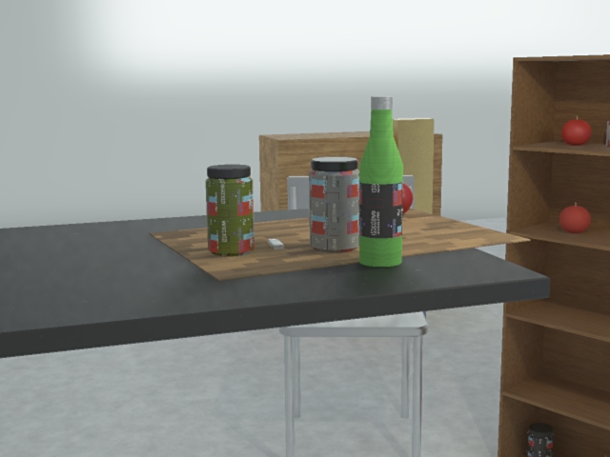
pixel x=233, y=447 z-depth - 2507 millimetres
the jar at x=334, y=204 depth - 1134 millimetres
the bottle at x=380, y=190 z distance from camera - 1046 millimetres
lens-to-pixel x=383, y=139 distance - 1045 millimetres
less depth (pixel x=382, y=228 vs pixel x=553, y=382) - Pixel x=382, y=228
pixel x=234, y=238 z distance from camera - 1128 millimetres
